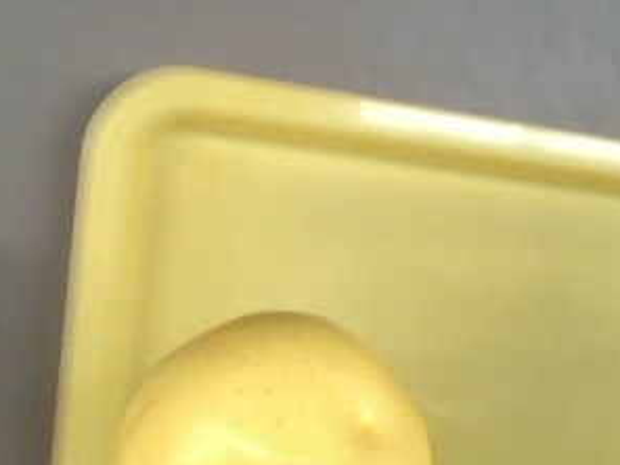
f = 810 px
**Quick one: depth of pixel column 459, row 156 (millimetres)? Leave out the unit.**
328

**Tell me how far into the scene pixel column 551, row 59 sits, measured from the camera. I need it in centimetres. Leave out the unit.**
34.7

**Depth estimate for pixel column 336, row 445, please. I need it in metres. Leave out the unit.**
0.128

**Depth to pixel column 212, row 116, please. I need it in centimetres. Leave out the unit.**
31.1

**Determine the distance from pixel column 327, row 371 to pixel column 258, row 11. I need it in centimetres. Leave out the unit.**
22.2

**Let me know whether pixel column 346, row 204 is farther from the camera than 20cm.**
yes

